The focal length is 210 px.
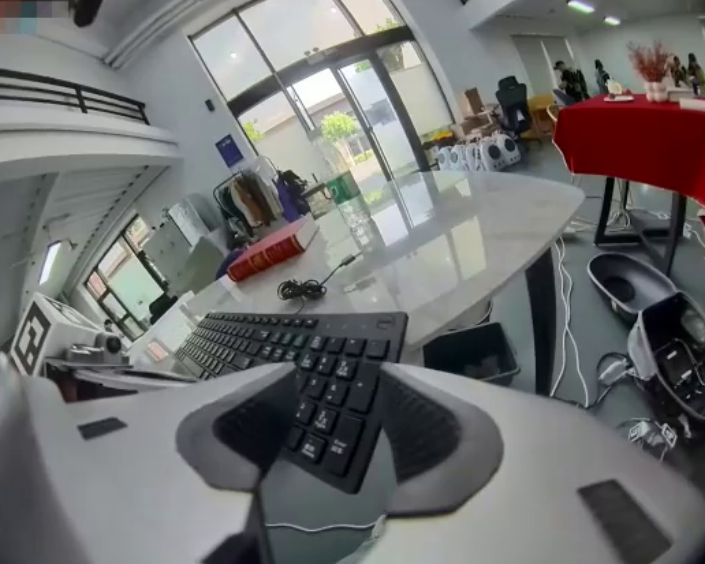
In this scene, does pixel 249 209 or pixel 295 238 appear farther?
pixel 249 209

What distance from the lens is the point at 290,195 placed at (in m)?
2.611

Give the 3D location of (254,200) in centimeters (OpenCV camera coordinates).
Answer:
(-135.7, -113.9, 253.4)

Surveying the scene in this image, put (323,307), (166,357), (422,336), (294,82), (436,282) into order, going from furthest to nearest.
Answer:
(294,82), (166,357), (323,307), (436,282), (422,336)

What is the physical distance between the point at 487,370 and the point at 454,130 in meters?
3.574

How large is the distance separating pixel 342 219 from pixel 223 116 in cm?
329.5

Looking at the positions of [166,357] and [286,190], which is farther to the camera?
[286,190]

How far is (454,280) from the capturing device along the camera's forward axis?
0.193m

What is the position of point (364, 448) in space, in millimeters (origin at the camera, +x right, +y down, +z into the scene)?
(8, 92, 99)

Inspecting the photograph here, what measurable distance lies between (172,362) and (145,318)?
4942 millimetres

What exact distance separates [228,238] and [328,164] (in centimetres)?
307.8

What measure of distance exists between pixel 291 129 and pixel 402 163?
1.934m

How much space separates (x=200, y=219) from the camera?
250.0cm

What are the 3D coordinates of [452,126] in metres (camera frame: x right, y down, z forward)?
(1.674, -2.448, 2.630)

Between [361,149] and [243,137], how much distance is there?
6.152 feet

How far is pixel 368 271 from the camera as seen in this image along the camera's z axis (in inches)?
11.05

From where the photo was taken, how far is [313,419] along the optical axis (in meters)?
0.124

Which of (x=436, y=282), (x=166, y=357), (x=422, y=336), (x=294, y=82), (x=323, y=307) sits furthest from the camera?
(x=294, y=82)

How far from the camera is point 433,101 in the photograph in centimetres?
264.9

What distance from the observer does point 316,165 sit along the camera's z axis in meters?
2.974

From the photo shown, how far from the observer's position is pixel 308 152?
2856 millimetres

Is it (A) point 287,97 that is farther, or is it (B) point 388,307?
(A) point 287,97

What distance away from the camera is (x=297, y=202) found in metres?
2.702
